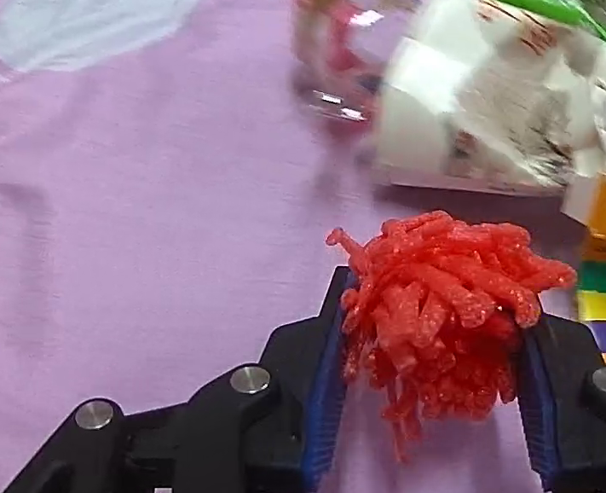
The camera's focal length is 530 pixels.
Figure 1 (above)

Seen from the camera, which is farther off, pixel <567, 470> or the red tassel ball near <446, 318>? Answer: red tassel ball near <446, 318>
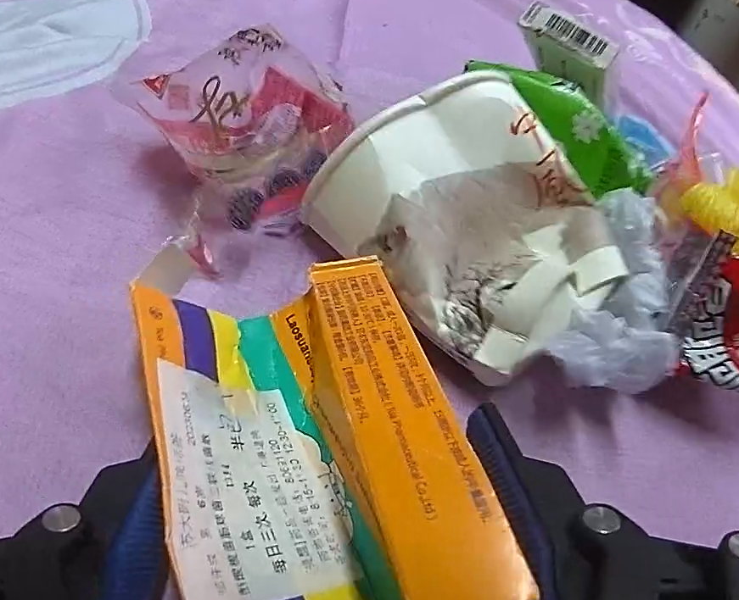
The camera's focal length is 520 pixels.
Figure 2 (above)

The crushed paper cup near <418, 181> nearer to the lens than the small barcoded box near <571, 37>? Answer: Yes.
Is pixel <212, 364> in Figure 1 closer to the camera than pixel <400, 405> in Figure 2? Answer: No.
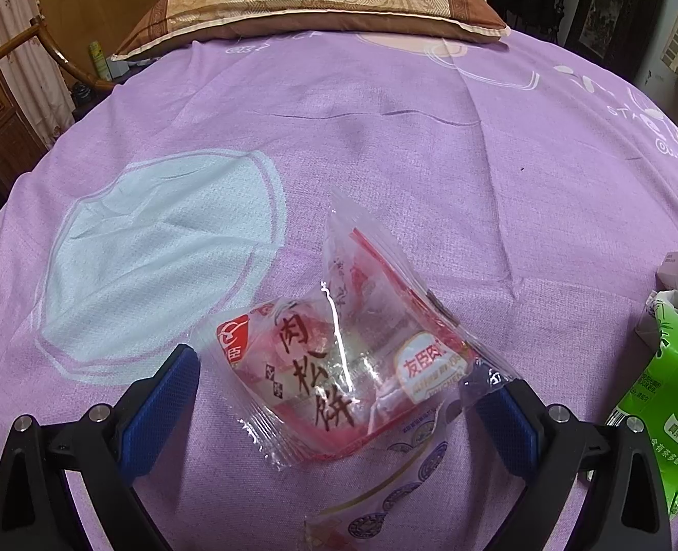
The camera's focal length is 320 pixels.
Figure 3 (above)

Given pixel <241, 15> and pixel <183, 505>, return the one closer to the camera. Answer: pixel <183, 505>
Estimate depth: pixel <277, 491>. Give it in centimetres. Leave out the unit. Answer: 8.5
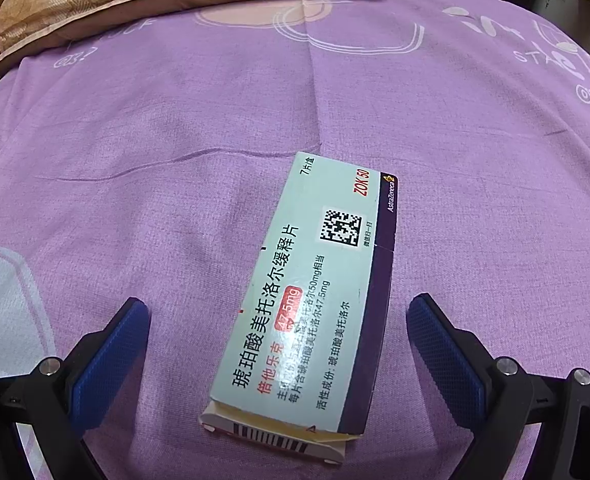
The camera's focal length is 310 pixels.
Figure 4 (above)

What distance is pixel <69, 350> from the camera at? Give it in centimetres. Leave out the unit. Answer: 9.6
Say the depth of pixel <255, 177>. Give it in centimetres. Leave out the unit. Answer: 13.9
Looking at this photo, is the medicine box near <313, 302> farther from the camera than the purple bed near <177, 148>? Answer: No.
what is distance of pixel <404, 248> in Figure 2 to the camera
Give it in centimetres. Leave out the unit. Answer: 14.3
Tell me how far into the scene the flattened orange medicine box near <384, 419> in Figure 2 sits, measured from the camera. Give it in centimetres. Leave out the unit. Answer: 9.3
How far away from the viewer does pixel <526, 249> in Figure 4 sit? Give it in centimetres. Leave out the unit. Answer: 12.3
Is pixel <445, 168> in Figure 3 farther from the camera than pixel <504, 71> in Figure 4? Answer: No.
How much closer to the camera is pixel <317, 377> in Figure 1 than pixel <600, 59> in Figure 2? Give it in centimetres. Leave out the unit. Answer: 9.3
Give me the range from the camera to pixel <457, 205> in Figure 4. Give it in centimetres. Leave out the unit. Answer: 13.4
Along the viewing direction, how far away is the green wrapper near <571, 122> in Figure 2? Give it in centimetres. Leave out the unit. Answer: 17.8
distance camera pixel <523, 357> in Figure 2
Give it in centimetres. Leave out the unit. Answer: 13.8
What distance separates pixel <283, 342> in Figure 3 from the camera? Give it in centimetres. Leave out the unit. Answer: 7.7
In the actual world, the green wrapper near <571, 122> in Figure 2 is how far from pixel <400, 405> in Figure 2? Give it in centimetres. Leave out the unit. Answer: 13.8
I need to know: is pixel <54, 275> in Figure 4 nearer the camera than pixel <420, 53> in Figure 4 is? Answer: Yes.
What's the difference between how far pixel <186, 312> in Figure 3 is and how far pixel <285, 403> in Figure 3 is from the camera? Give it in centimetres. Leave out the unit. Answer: 4.7
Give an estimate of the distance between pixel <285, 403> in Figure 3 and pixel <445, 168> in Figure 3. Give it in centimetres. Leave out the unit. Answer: 15.0
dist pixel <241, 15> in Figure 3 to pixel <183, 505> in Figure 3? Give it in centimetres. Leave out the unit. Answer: 47.1
